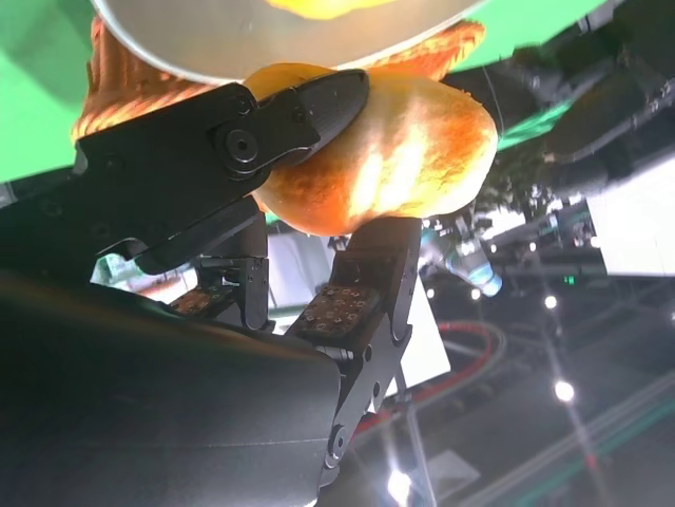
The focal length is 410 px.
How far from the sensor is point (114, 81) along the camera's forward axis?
0.233m

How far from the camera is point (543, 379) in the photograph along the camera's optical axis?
11.942 ft

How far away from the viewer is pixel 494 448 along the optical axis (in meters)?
3.155

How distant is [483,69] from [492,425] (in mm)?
3218

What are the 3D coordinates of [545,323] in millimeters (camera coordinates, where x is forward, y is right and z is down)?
(4464, 2221, 780)

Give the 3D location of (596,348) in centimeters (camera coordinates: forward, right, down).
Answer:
(373.8, 233.3, 87.9)

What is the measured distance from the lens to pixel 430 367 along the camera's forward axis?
77.80 inches

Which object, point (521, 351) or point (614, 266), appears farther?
point (521, 351)

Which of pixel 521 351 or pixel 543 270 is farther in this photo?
pixel 543 270

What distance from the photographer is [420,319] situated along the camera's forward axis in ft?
6.457

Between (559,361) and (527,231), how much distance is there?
189.3 cm

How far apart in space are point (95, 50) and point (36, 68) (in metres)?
0.079

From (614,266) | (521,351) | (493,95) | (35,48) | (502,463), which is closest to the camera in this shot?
(35,48)

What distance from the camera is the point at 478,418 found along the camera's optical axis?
11.614 ft

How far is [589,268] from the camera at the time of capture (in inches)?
194.04

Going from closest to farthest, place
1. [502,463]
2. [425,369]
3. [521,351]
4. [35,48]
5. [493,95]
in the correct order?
[35,48] → [493,95] → [425,369] → [502,463] → [521,351]

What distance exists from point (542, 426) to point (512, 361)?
3.218ft

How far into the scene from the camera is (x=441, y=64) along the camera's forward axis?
1.098 feet

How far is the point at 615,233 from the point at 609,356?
1.781 metres

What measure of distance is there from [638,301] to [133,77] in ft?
16.441

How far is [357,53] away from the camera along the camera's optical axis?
236 mm

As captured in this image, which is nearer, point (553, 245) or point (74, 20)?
point (74, 20)

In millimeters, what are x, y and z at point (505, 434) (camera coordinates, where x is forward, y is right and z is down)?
(3232, 1294, 1446)
